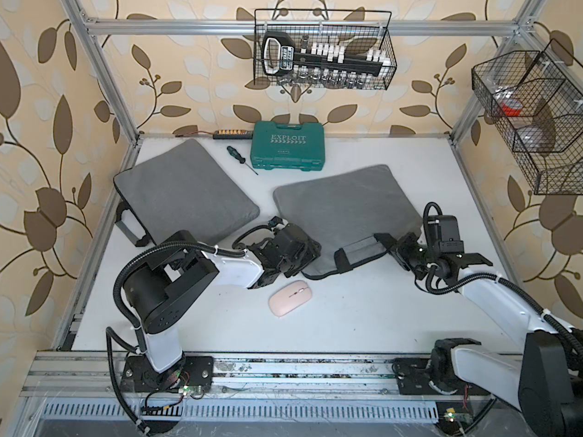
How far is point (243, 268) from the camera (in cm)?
60.8
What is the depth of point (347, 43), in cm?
97.2
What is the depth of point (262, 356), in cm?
78.2
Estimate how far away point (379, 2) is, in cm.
90.5
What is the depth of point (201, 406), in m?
0.722
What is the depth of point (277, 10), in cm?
92.1
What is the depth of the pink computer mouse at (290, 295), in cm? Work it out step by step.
True size ≈ 12.2 cm
Endpoints: (268, 306), (311, 284)
Apparent size = sqrt((311 - 268)^2 + (306 - 284)^2) = 48 px
Focal length ≈ 340 px
Distance = focal length * true size / apparent size = 340 * 12.2 / 48 = 86.4 cm
